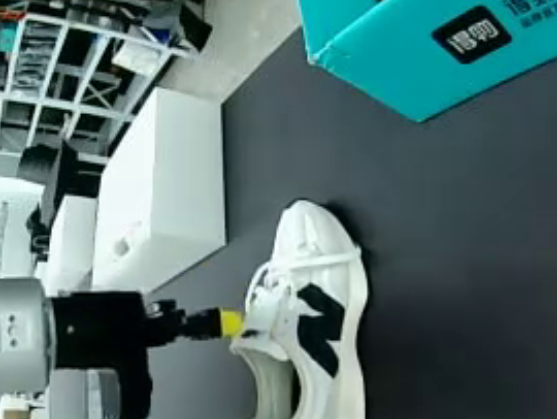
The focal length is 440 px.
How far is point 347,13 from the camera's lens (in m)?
0.454

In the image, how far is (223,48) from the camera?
2.954m

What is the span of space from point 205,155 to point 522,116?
555 mm

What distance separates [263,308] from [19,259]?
469.6 cm

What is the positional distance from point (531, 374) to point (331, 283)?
0.229 metres

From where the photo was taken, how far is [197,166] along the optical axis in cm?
76.2

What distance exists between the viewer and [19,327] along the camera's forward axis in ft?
0.875

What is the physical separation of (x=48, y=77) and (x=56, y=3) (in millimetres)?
937

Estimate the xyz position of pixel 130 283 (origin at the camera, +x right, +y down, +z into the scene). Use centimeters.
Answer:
(-32.1, 15.5, 89.6)

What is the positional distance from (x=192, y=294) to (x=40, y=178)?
14.314ft

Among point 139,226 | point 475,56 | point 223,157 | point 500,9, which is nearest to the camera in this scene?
point 500,9

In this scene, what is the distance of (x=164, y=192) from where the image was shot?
69.6 cm

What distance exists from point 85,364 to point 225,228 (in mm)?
454

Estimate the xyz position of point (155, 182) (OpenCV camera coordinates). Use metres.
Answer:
(-0.198, -0.049, 0.693)

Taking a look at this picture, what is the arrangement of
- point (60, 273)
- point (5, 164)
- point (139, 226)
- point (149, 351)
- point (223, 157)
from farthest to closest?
point (5, 164) > point (60, 273) > point (149, 351) > point (223, 157) > point (139, 226)

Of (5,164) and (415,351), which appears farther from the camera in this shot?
(5,164)

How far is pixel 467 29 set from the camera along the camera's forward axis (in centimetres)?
32.3

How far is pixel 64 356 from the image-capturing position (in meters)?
0.300

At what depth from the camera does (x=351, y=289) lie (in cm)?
45.8

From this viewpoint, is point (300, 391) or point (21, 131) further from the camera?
point (21, 131)

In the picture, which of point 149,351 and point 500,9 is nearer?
point 500,9

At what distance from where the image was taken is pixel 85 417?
4.578 ft

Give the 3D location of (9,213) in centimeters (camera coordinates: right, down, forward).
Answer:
(-305.4, -11.6, 432.1)
